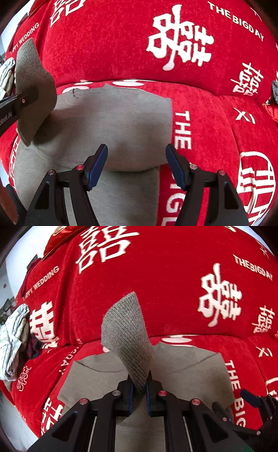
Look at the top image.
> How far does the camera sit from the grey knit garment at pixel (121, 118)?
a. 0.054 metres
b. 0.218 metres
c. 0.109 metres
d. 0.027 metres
b
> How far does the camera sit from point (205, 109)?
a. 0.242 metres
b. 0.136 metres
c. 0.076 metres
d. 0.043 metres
a
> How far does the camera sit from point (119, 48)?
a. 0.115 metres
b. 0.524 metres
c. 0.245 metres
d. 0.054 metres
c
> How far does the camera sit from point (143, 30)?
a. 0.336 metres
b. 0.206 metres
b
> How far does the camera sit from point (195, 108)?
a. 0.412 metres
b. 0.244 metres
b
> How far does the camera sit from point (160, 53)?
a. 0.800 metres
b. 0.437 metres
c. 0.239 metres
c
